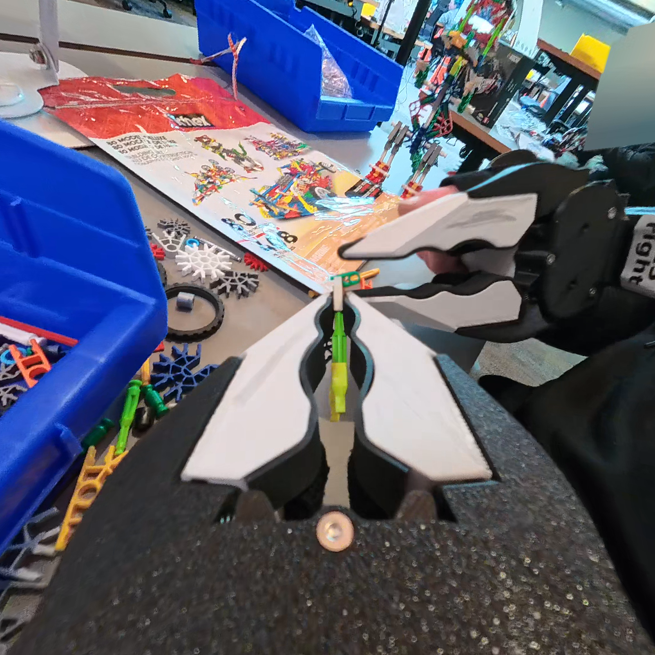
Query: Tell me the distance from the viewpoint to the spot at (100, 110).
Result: 30.9 cm.
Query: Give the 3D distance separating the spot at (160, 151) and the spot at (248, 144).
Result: 11.1 cm.
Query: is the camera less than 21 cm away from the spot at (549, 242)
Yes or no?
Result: Yes.
